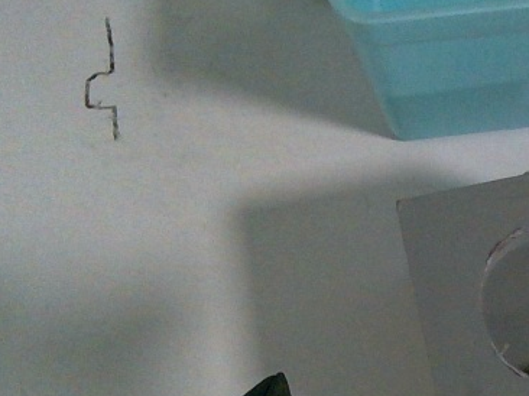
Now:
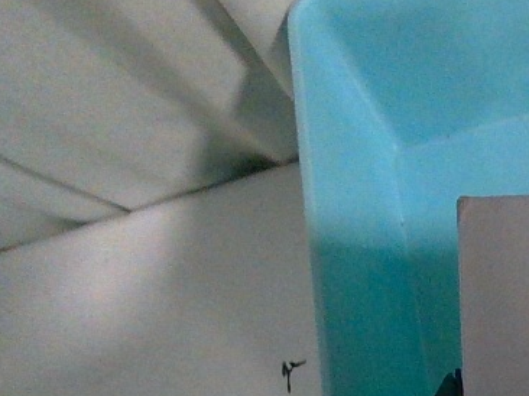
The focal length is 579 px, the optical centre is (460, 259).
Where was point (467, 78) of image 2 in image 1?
out of view
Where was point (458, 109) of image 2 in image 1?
out of view
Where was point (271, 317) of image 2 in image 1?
out of view
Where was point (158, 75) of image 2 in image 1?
out of view
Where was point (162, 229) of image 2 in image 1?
out of view
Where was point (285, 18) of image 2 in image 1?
out of view
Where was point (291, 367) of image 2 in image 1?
out of view
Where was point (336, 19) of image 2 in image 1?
out of view
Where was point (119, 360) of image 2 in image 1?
out of view
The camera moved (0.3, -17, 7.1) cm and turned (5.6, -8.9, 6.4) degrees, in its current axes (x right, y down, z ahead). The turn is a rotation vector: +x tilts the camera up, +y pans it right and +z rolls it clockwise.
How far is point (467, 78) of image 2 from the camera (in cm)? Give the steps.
In image 1: out of view, so can't triangulate
Depth by eye ≈ 25.5 cm
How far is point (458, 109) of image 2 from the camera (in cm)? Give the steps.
In image 1: out of view, so can't triangulate
Depth by eye ≈ 27.5 cm
